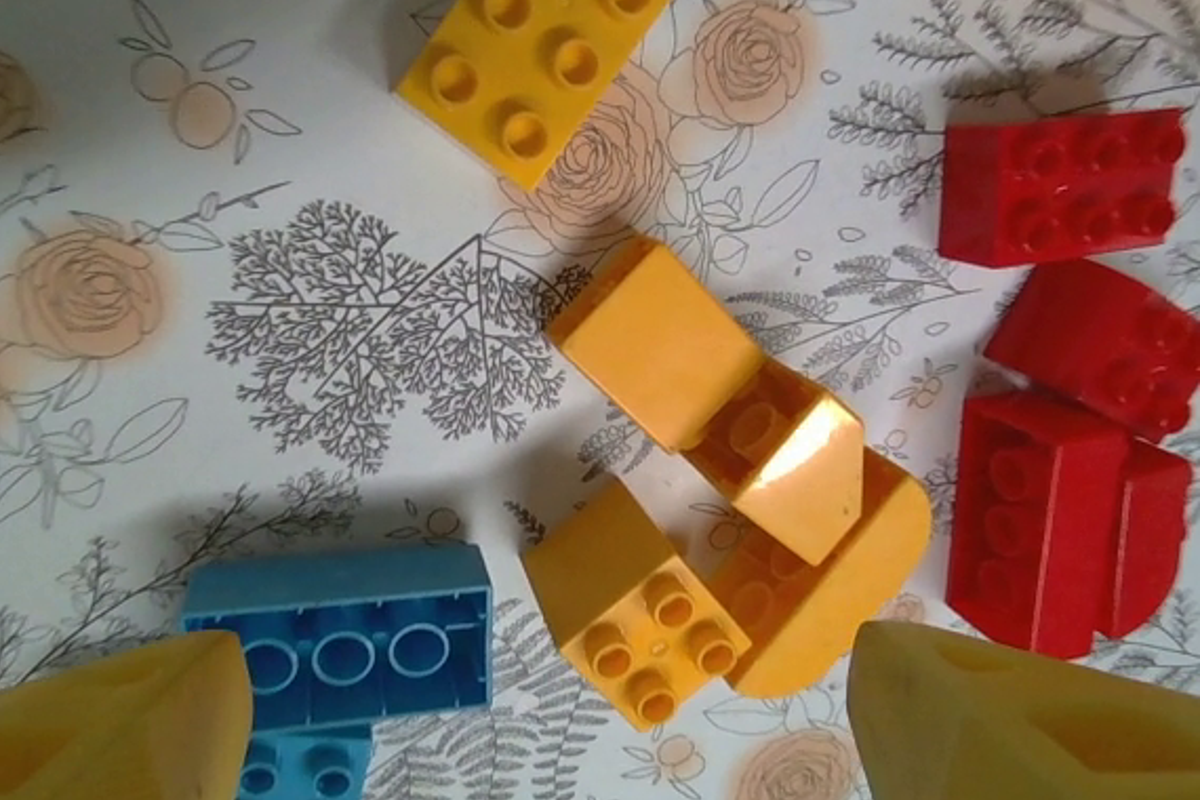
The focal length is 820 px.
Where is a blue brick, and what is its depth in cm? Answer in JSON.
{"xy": [354, 636], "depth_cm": 17.3}
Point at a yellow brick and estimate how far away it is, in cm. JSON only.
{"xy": [561, 3], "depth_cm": 14.9}
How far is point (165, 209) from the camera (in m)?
0.163
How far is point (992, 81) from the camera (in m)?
0.193
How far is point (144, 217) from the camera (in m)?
0.163
